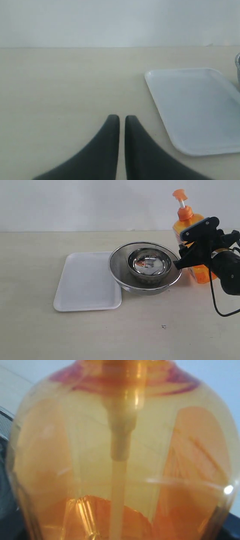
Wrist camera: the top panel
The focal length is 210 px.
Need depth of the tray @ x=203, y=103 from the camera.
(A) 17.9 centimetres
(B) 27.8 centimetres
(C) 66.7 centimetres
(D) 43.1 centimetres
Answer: D
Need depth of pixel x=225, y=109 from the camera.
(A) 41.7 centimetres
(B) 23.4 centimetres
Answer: A
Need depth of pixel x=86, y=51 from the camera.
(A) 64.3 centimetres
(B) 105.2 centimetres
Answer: A
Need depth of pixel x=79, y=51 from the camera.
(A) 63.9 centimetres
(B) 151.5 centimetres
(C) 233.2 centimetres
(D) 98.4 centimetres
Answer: A
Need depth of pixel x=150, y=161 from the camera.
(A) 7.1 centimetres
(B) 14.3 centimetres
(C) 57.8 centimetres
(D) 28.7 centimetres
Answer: A
